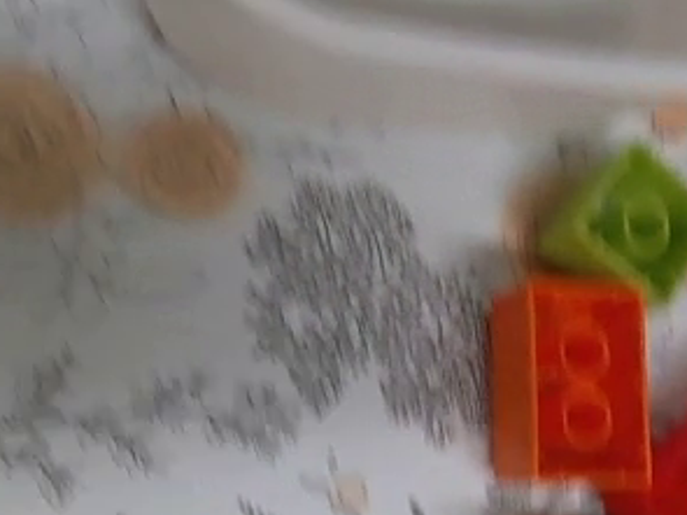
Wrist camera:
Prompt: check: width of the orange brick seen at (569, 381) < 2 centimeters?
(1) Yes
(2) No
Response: 2

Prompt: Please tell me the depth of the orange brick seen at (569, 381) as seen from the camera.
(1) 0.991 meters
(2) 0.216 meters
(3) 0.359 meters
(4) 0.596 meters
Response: 2

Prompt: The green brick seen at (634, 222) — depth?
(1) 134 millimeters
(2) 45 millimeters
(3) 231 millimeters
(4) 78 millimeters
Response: 3

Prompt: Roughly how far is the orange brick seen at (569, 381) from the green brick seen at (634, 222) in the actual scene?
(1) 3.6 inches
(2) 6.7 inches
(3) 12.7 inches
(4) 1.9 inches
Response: 4

